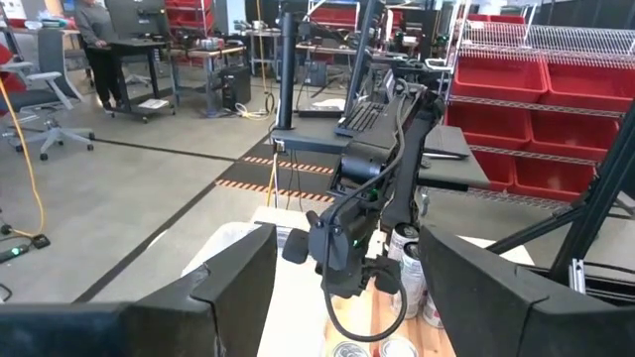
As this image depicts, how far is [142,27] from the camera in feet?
13.467

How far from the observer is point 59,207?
2.395 metres

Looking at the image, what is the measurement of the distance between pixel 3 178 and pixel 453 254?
3.809m

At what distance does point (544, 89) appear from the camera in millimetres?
2054

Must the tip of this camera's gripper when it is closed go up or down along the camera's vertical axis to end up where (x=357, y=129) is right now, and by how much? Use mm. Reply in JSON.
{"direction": "up", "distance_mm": 209}

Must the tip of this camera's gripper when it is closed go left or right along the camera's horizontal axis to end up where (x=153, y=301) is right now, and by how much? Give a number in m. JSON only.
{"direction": "left", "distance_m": 0.040}

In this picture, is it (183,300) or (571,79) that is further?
(571,79)

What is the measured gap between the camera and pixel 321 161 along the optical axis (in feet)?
10.926

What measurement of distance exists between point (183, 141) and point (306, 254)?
3.617m

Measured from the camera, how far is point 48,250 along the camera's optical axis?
6.477 ft

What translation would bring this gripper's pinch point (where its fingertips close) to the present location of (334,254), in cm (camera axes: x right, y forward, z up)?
(0.7, 27.9, -6.9)

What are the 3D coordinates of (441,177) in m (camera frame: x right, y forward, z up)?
(0.421, 1.120, 0.016)

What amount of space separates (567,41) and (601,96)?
461 mm

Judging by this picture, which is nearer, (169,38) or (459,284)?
(459,284)

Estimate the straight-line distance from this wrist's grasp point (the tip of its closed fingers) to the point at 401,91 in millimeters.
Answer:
483

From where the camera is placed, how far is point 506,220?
245.5cm

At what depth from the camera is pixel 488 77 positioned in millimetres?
2211

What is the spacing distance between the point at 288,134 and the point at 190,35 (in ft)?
14.148

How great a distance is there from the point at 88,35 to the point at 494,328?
496.5 cm

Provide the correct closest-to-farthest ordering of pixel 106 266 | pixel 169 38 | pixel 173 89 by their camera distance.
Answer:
pixel 106 266
pixel 169 38
pixel 173 89

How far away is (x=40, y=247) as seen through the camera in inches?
78.39

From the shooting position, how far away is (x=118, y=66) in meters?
4.005

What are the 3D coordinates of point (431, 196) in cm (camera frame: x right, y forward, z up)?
(94.2, 273.4, -12.9)

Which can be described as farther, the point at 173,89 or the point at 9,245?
the point at 173,89

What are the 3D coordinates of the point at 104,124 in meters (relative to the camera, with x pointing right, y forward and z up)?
(-2.744, 4.051, 0.728)

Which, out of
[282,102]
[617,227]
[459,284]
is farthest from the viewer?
[617,227]

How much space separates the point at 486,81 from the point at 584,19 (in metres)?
1.124
